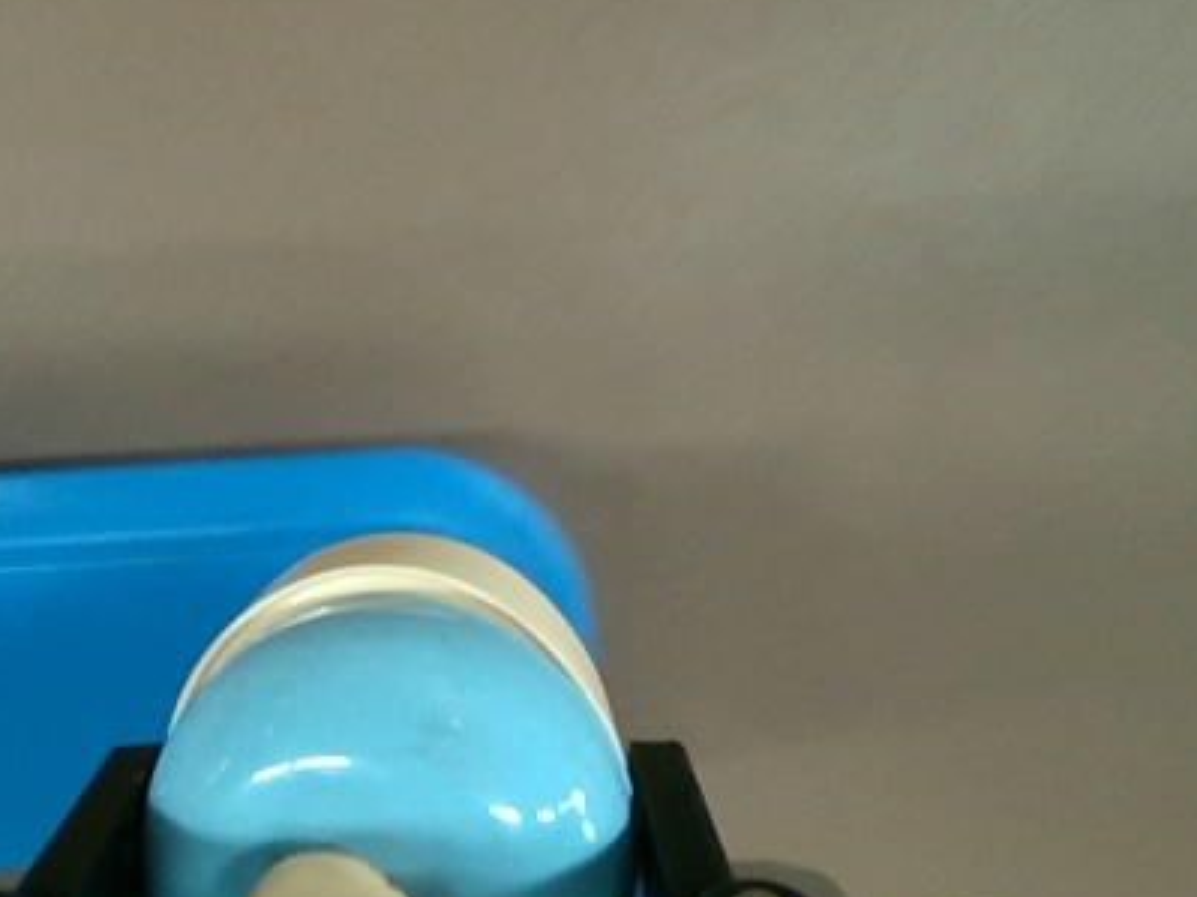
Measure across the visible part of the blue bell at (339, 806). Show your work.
True span ≈ 5.4 cm
Endpoints: (148, 806), (631, 806)
Span in the image = 631 − 148 = 483 px
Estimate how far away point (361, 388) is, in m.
0.252
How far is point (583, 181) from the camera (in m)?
0.249
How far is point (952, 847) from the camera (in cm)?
26.0
